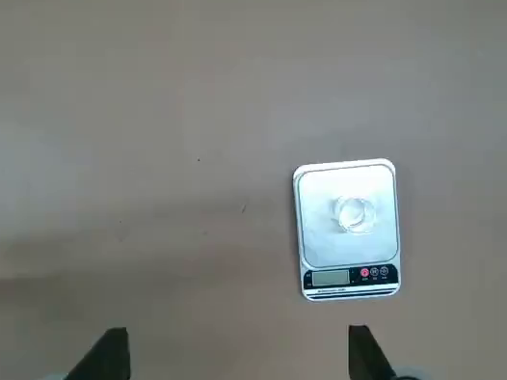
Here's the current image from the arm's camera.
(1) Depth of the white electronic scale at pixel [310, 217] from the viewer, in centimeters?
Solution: About 53.2 cm.
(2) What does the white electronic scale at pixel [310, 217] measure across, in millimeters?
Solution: Looks like 144 mm.
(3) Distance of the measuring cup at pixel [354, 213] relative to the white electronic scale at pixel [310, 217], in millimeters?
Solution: Looks like 61 mm.
